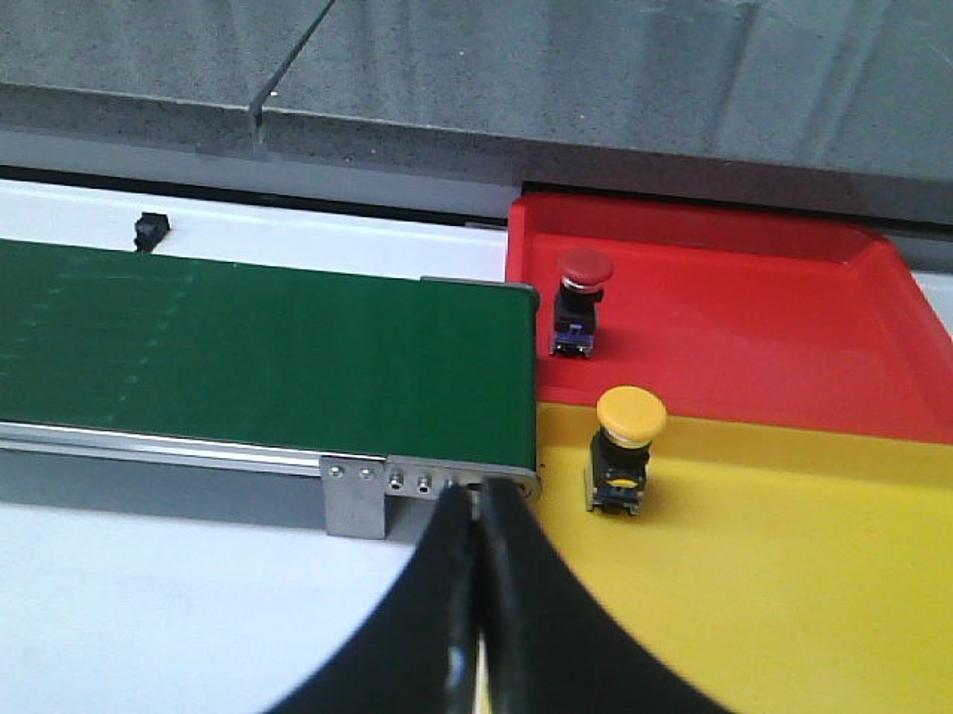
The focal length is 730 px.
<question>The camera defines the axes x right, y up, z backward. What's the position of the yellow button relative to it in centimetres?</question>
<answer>8.5, -4.0, -39.6</answer>
